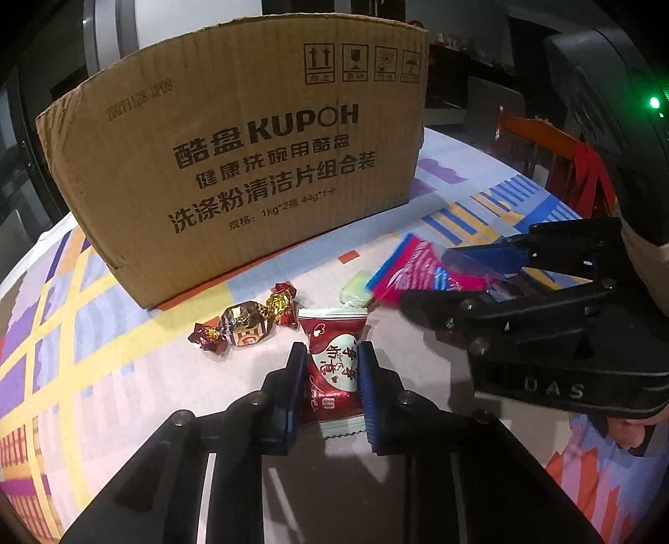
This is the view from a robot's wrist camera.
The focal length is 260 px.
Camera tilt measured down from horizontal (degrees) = 48
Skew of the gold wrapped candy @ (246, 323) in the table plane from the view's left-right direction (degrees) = 33
